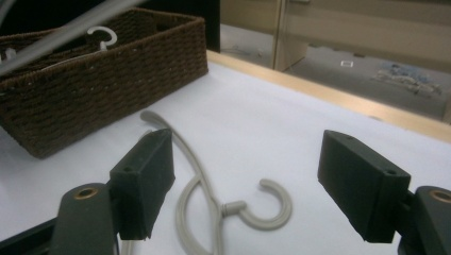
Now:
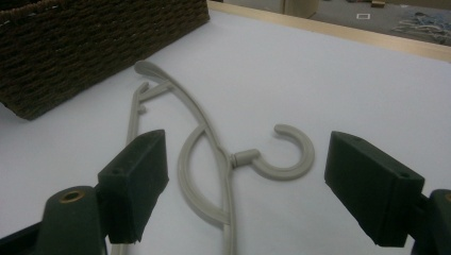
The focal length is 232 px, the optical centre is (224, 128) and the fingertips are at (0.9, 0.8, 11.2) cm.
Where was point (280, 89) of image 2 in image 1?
[266, 145]
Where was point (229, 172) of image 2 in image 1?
[219, 221]
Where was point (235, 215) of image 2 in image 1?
out of view
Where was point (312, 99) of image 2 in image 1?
[292, 156]
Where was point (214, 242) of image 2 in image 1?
out of view
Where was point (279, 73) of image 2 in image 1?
[266, 129]
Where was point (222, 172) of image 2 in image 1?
[214, 220]
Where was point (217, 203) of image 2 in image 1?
[208, 248]
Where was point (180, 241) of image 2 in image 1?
out of view
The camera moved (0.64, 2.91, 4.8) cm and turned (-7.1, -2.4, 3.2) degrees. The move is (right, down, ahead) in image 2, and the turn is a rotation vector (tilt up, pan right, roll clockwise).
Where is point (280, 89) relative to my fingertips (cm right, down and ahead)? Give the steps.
In image 1: (266, 145)
Lens distortion: small
With the camera's turn undone = (266, 145) rotated by (7.1, 2.4, -3.2) degrees = (276, 114)
Parallax in y = 114 - 89 = 25 px
Pixels from centre = 114 - 128 = -14 px
Depth = (focal length * move down - pixels from centre * move ahead) / parallax = (232 * 2.91 - (-14) * 4.8) / 25 = (675.12 - (-67.2)) / 25 = 742.32 / 25 = 29.7 cm
Right of the camera = (x - centre x) * depth / focal length = (280 - 224) * 29.7 / 232 = 7.2 cm
Down from the camera = (y - centre y) * depth / focal length = (89 - 128) * 29.7 / 232 = -5.0 cm
Offset = (right, down, depth) - fingertips = (7.2, -5.0, 29.7) - (0.9, 0.8, 11.2) = (6.3, -5.8, 18.5) cm
If I closed now, would that point be between the fingertips? no
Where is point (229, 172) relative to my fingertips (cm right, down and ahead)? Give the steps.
In image 1: (219, 221)
Lens distortion: small
With the camera's turn undone = (219, 221) rotated by (7.1, 2.4, -3.2) degrees = (233, 189)
Parallax in y = 189 - 172 = 17 px
Pixels from centre = 189 - 128 = 61 px
Depth = (focal length * move down - pixels from centre * move ahead) / parallax = (232 * 2.91 - 61 * 4.8) / 17 = (675.12 - 292.8) / 17 = 382.32 / 17 = 22.5 cm
Right of the camera = (x - centre x) * depth / focal length = (229 - 224) * 22.5 / 232 = 0.5 cm
Down from the camera = (y - centre y) * depth / focal length = (172 - 128) * 22.5 / 232 = 4.3 cm
Offset = (right, down, depth) - fingertips = (0.5, 4.3, 22.5) - (0.9, 0.8, 11.2) = (-0.4, 3.5, 11.3) cm
If I closed now, would that point be between the fingertips? no
